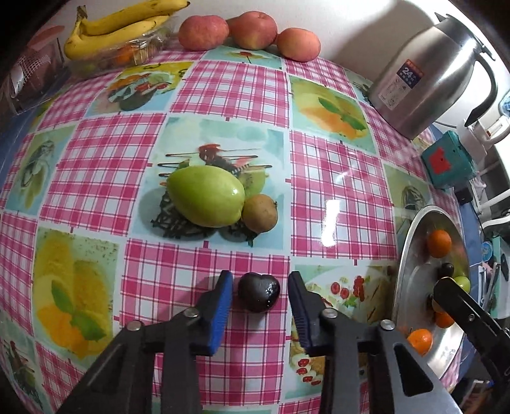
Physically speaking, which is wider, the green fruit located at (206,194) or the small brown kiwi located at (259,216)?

the green fruit

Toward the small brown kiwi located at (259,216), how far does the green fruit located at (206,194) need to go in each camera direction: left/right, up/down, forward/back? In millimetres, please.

30 millimeters right, 12 millimeters down, 16 millimeters forward

